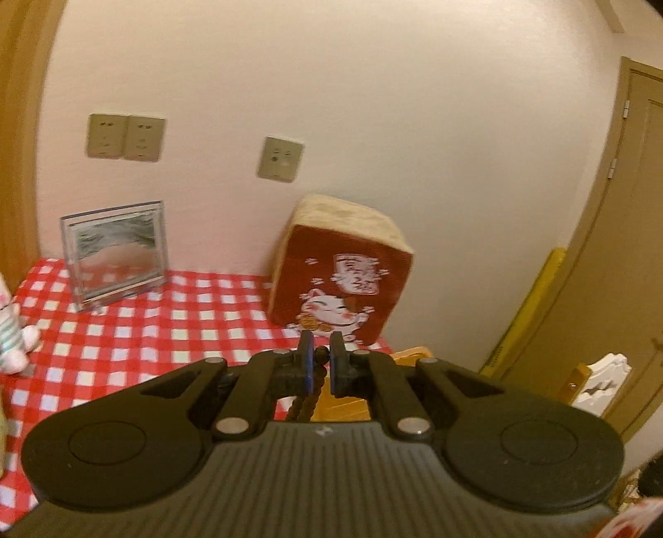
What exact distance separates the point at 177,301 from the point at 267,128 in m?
0.40

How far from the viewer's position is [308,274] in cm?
56.2

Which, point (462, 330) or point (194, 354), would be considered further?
point (462, 330)

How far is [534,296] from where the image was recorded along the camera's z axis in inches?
52.87

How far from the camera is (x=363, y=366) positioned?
100 mm

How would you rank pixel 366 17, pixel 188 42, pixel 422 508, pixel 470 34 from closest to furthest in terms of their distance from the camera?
pixel 422 508, pixel 188 42, pixel 366 17, pixel 470 34

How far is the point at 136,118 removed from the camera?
47.2 cm

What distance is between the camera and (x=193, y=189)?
594 mm

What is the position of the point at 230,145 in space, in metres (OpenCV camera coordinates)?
(-0.188, -0.239, 0.577)

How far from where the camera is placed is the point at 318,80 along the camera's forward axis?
0.56 meters

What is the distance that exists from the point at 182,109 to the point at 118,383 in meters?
0.50

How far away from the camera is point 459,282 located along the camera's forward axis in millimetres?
1060

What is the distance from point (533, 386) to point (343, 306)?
145.2 cm

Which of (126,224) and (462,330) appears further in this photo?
(462,330)

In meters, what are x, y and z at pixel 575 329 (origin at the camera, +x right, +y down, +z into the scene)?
(1.261, 0.335, 1.131)

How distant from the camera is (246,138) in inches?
22.91

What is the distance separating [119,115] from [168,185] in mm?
187
